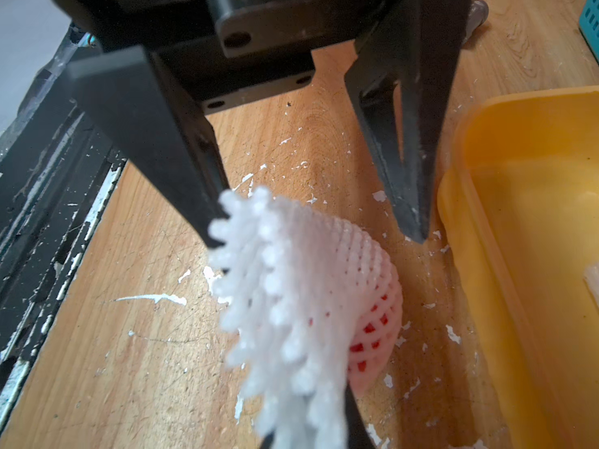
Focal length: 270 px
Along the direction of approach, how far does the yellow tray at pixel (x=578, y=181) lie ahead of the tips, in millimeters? Approximately 140 mm
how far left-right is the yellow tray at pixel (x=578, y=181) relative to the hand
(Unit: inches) Right 8.2 in
